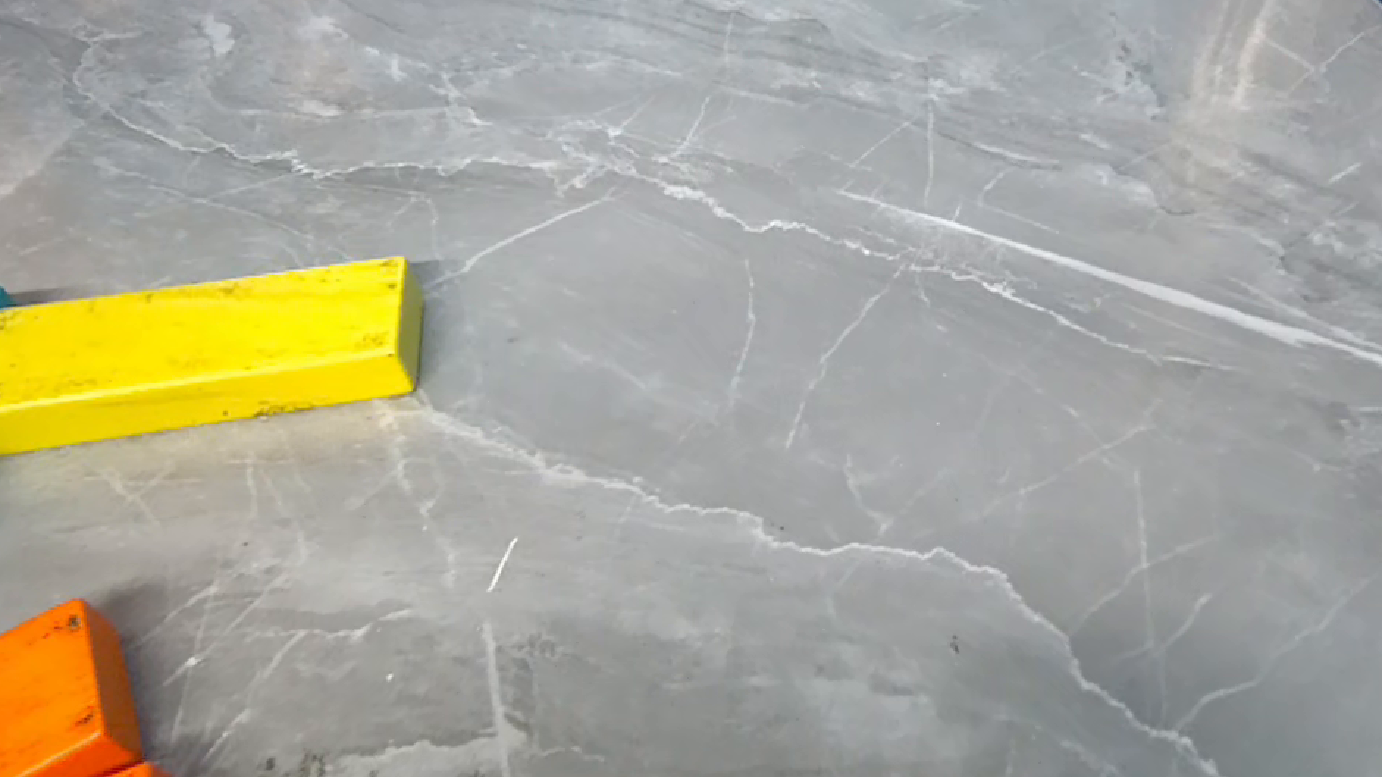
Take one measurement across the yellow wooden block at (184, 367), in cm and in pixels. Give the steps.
Real size ≈ 3.1 cm
Opposite edges: (173, 288), (193, 425)
Apparent size = √((193 - 173)² + (425 - 288)²) = 138 px
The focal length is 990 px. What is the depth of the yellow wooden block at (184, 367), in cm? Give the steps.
Depth = focal length · real size / apparent size = 990 · 3.1 / 138 = 22.2 cm
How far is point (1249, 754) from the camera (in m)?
0.178
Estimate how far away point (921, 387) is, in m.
0.230
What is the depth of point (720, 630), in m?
0.192
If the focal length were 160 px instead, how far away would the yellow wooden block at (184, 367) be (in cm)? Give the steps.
Depth = focal length · real size / apparent size = 160 · 3.1 / 138 = 3.6 cm
